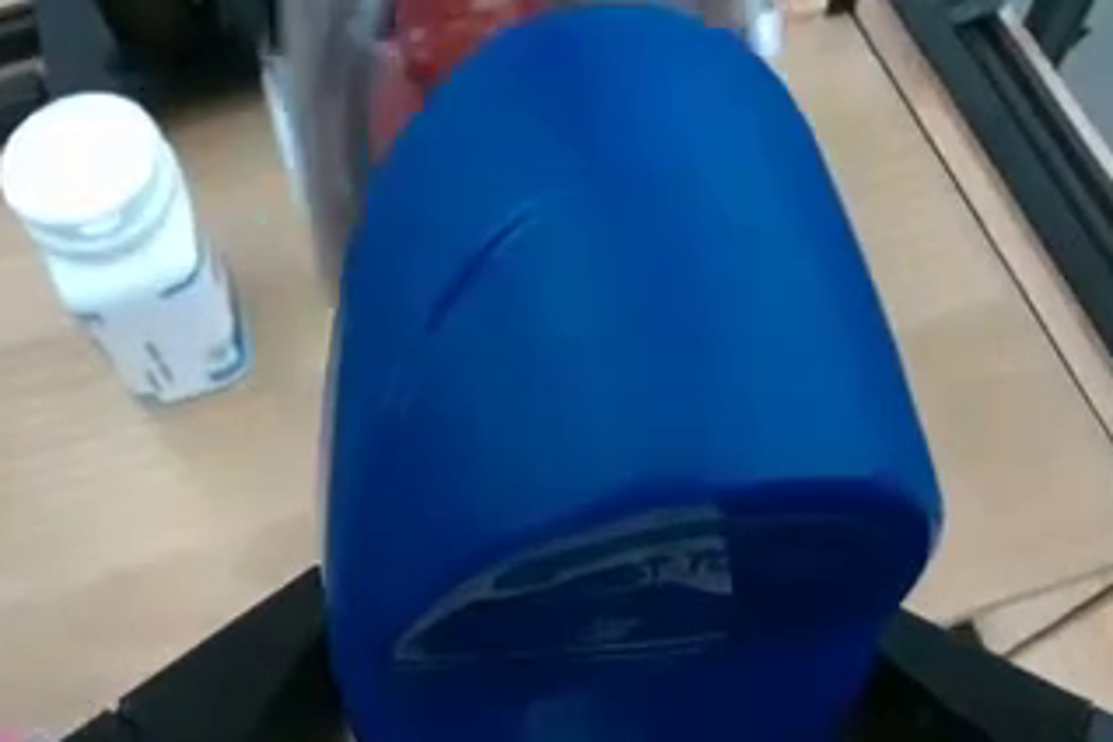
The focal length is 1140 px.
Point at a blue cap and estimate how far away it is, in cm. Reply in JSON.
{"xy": [631, 488], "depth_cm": 6.5}
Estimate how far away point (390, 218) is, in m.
0.082
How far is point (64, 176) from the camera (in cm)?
26.7
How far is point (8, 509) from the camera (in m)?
0.324
